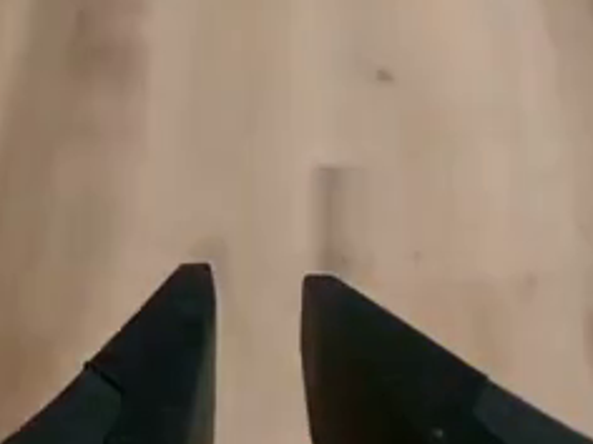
the spot at [126, 61] or the spot at [1, 349] nearer to camera the spot at [1, 349]
How far back from the lens is the spot at [523, 229]? approx. 16.8 inches
depth from camera for the spot at [255, 229] approx. 15.9 inches
What distance is the spot at [129, 21] from the camera at? approx. 17.4 inches
How far from the camera would you say the spot at [440, 176] is? approx. 17.0 inches
the camera and the spot at [438, 227] more than 40 inches apart? nope
Compute the norm of the vector from the spot at [440, 176] to the spot at [1, 349]. approx. 9.2 inches
